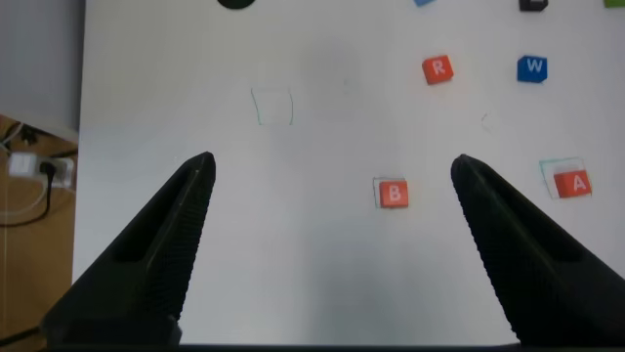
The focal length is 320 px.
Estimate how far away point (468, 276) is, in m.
0.371
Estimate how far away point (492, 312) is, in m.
0.365
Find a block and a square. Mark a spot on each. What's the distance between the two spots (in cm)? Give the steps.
Block: pixel (437, 65), depth ≈ 39.6 cm
Square: pixel (394, 189), depth ≈ 37.0 cm
Difference in the image plane ≈ 16.7 cm
Depth difference = 39.6 − 37.0 = 2.6 cm
Distance = √(difference in the image plane² + depth difference²) = √(16.7² + 2.6²) = 16.9 cm
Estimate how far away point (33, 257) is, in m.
1.073
